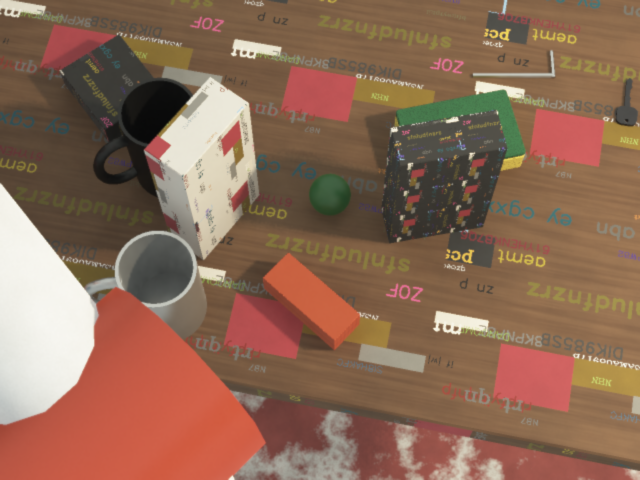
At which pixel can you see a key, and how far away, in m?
(627, 109), 1.194 m

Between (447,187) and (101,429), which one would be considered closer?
(101,429)

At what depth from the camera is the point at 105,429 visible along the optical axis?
53.7 centimetres

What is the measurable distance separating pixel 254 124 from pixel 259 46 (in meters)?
0.090

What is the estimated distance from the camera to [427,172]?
1010mm

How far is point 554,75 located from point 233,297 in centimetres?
39.5

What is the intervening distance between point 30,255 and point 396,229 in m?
0.591

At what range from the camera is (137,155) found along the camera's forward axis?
1088 mm

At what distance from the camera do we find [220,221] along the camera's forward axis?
1.111 m

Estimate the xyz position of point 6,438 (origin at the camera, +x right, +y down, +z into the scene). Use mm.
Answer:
(-141, 89, 539)

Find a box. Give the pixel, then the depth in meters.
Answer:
[205,167], 0.998 meters

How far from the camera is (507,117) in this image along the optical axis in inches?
45.63

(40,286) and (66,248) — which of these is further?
(66,248)

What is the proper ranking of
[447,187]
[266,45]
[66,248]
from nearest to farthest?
[447,187] < [66,248] < [266,45]

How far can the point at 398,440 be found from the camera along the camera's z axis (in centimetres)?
199.2

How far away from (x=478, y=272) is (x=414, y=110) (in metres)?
0.169

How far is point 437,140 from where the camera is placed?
0.997 meters

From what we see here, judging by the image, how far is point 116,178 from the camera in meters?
1.131

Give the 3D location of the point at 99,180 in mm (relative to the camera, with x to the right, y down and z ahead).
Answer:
(-215, -58, 1169)
